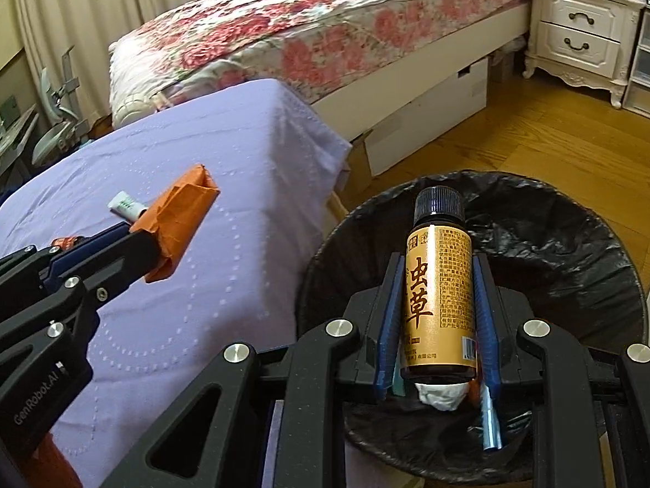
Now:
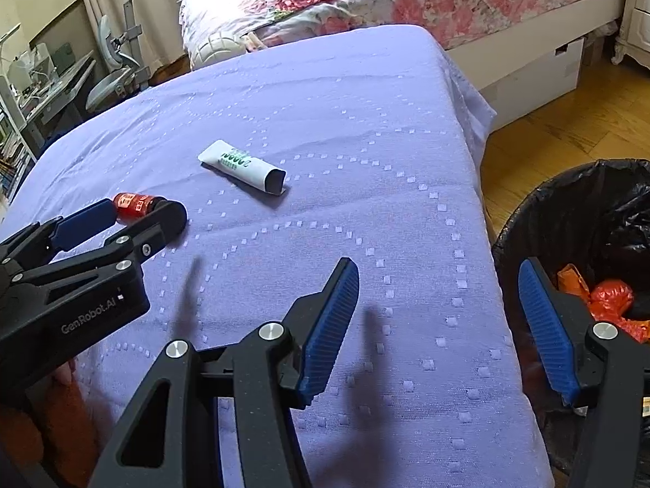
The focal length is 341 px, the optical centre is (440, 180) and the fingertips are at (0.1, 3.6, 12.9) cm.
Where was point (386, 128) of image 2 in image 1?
[218, 172]
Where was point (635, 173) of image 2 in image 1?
[461, 182]
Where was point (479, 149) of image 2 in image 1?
[327, 179]
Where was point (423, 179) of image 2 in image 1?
[228, 208]
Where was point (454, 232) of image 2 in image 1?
[237, 243]
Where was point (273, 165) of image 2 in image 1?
[145, 207]
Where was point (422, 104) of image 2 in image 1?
[247, 150]
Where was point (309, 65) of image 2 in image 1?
[188, 124]
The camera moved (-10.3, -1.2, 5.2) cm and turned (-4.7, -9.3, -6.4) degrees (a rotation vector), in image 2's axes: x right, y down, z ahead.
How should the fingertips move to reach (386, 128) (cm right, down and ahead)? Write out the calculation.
Match in image 1: (218, 172)
Lens distortion: too large to triangulate
Depth ≈ 20.6 cm
Right of the camera = (x - centre x) · depth / focal length = (386 - 440) · 20.6 / 341 = -3.3 cm
Down from the camera = (y - centre y) · depth / focal length = (128 - 180) · 20.6 / 341 = -3.1 cm
From the fingertips = (right, down, depth) - fingertips = (-3.3, -3.1, 20.6) - (0.1, 3.6, 12.9) = (-3.4, -6.7, 7.7) cm
Would the fingertips close on that exact spot? no
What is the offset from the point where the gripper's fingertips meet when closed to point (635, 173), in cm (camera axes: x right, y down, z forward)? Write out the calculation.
Match in image 1: (461, 182)
Lens distortion: too large to triangulate
Depth ≈ 27.2 cm
Right of the camera ≈ 17.7 cm
Down from the camera ≈ -0.6 cm
From the fingertips = (right, down, depth) - fingertips = (17.7, -0.6, 27.2) - (0.1, 3.6, 12.9) = (17.6, -4.2, 14.3) cm
Would the fingertips close on that exact spot? no
